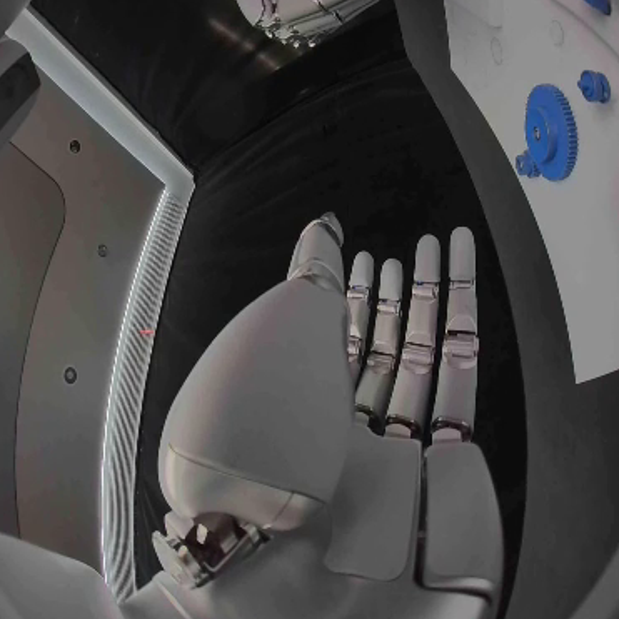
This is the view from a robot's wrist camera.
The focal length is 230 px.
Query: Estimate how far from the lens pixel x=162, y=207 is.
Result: About 1225 millimeters.
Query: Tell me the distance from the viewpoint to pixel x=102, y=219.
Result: About 892 millimeters.
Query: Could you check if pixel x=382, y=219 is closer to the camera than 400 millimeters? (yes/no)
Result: No.
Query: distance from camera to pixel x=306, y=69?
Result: About 837 millimeters.
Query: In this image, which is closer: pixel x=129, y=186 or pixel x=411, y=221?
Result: Pixel x=411, y=221.
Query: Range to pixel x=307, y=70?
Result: About 843 millimeters.
